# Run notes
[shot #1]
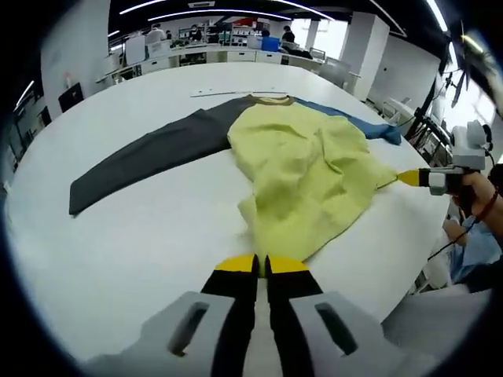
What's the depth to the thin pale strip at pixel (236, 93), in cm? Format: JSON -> {"estimate_cm": 40.8}
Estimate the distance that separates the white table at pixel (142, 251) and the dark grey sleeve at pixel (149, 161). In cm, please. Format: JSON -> {"estimate_cm": 13.7}
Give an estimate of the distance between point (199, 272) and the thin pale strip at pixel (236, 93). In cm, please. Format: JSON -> {"estimate_cm": 43.5}
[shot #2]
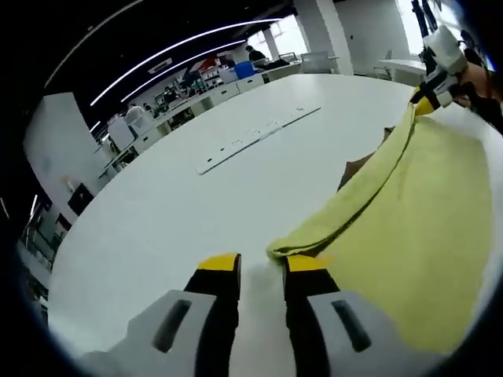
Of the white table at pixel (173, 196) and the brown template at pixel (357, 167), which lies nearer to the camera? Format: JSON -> {"estimate": "brown template"}
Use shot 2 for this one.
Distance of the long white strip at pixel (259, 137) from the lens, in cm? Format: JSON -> {"estimate_cm": 31.2}
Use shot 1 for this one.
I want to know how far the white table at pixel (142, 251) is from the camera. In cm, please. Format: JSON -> {"estimate_cm": 13.1}
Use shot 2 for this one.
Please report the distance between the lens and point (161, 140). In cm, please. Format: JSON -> {"estimate_cm": 68.5}
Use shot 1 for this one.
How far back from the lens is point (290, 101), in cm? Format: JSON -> {"estimate_cm": 40.0}
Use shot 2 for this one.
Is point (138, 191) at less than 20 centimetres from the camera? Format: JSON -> {"estimate": false}
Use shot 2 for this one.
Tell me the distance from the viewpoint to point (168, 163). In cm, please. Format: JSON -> {"estimate_cm": 39.6}
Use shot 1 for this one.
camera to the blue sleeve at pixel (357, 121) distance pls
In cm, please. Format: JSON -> {"estimate_cm": 40.7}
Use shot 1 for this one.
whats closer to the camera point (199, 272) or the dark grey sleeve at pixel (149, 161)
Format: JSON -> {"estimate": "point (199, 272)"}
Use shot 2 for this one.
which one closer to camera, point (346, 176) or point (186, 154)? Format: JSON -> {"estimate": "point (346, 176)"}
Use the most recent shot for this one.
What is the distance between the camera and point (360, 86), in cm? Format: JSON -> {"estimate_cm": 39.4}
